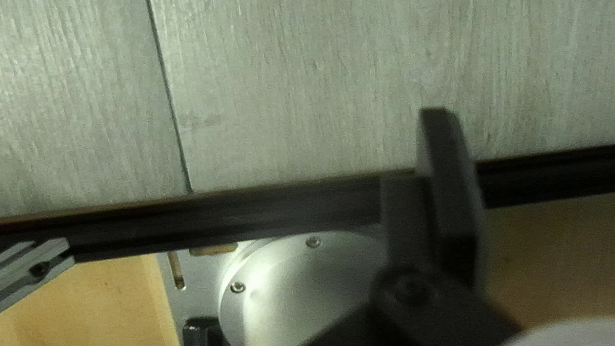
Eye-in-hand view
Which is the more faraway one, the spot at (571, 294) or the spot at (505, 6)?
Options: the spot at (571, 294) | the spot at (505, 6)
the spot at (571, 294)
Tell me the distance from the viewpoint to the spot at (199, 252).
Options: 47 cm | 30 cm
47 cm
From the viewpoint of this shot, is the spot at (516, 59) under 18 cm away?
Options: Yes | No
No
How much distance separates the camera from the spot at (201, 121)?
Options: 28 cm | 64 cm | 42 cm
42 cm
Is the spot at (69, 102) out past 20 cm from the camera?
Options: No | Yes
Yes
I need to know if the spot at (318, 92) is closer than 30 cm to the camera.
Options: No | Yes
No
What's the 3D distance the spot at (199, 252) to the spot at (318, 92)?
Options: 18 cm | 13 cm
13 cm
